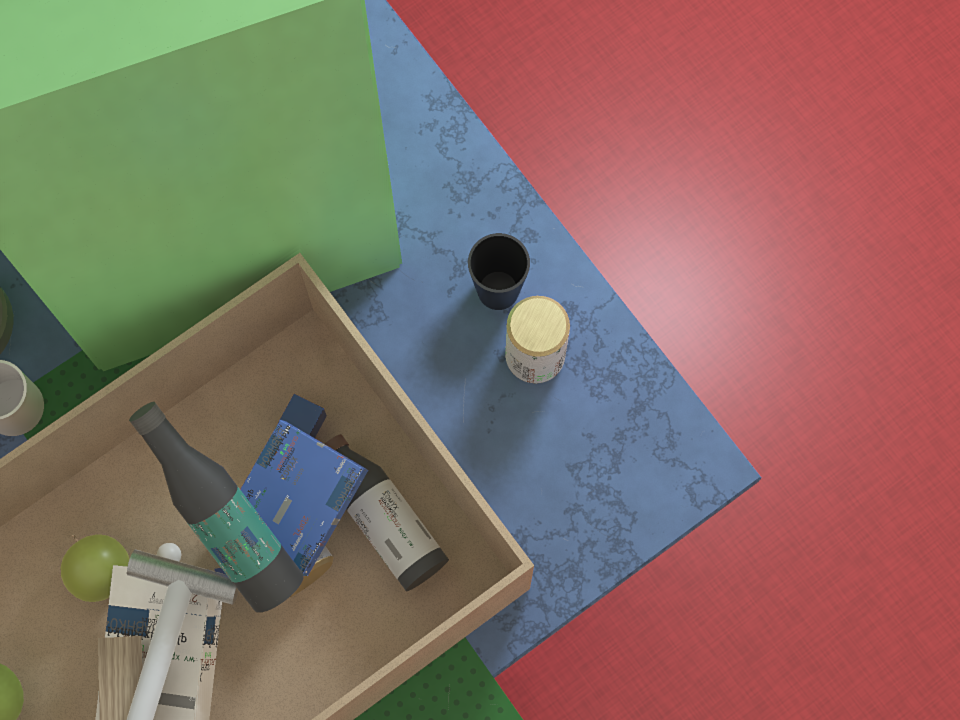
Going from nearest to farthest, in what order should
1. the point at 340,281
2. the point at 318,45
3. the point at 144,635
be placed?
the point at 318,45 < the point at 144,635 < the point at 340,281

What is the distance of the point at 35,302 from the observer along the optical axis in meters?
2.012

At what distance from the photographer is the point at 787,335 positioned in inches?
103.30

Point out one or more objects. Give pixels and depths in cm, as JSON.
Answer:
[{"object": "box", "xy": [301, 491], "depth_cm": 184.2}, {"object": "cup", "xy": [498, 269], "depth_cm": 200.9}]

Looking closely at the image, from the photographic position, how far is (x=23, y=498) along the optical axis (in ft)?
6.279

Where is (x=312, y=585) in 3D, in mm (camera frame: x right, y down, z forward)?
(-179, 241, 1926)

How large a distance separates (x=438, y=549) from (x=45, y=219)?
0.573 meters

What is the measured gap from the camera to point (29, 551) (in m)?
1.937

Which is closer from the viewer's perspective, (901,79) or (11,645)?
(11,645)

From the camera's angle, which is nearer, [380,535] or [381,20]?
[380,535]

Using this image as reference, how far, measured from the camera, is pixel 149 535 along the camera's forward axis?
1.941 metres

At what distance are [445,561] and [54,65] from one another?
2.489ft

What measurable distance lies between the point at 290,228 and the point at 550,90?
1.024 m

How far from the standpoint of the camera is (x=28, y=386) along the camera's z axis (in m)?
1.915

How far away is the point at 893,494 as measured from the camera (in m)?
2.563

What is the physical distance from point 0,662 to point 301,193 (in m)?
0.618

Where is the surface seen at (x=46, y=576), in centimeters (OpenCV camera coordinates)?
(-46.4, 23.2, 193.0)

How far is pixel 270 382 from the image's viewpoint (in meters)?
1.984
